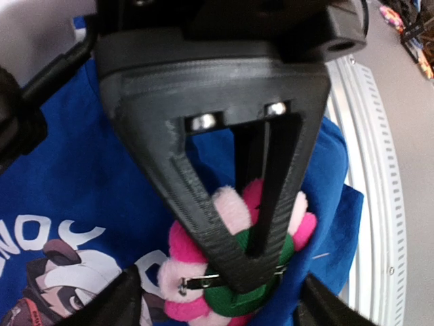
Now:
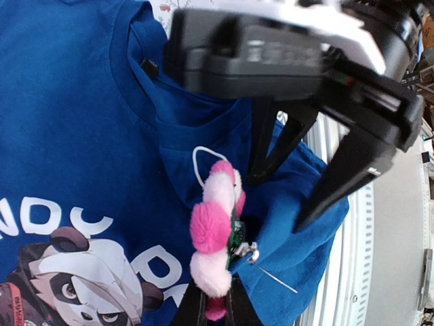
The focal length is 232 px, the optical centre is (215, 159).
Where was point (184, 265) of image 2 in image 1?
hidden
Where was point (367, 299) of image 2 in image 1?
[405, 268]
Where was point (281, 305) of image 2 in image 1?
hidden
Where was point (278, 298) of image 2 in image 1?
hidden
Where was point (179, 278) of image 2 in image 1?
hidden
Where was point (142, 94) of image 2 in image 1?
hidden
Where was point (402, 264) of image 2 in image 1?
out of view
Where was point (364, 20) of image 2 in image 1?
out of view
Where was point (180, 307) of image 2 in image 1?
on the gripper
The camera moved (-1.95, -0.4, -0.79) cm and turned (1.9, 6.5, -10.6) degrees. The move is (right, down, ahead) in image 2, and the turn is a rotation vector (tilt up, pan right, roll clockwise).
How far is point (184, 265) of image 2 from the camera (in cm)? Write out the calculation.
Match in image 1: hidden, so can't triangulate
Depth ≈ 14.8 cm
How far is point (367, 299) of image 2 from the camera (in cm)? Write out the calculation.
Match in image 1: (405, 268)
Lens distortion: too large to triangulate
Depth ≈ 24.0 cm
